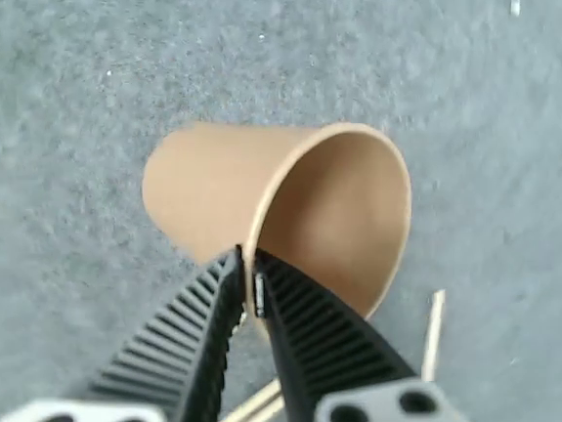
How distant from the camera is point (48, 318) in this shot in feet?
0.70

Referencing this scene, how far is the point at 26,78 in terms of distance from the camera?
0.22 meters

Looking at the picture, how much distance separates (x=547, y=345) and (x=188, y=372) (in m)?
0.29

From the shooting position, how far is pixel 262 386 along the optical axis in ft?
0.77

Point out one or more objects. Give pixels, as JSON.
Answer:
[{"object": "tipped paper cup", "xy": [221, 194]}]

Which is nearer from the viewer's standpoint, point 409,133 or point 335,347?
point 335,347

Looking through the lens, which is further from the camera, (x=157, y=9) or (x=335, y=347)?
(x=157, y=9)

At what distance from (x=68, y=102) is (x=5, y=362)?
129mm

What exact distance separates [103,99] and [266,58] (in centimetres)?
9.3

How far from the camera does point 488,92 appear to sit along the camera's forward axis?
294mm

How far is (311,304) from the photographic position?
10.6 cm

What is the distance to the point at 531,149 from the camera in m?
0.30

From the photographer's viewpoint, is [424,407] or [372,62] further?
[372,62]

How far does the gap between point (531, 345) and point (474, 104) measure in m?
0.16

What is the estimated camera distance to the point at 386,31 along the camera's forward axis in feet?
0.92

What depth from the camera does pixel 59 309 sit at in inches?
8.49

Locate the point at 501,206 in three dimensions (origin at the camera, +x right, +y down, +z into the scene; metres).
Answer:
(0.145, -0.003, 0.289)

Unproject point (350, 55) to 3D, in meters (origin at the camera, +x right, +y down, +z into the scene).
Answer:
(0.042, -0.095, 0.270)
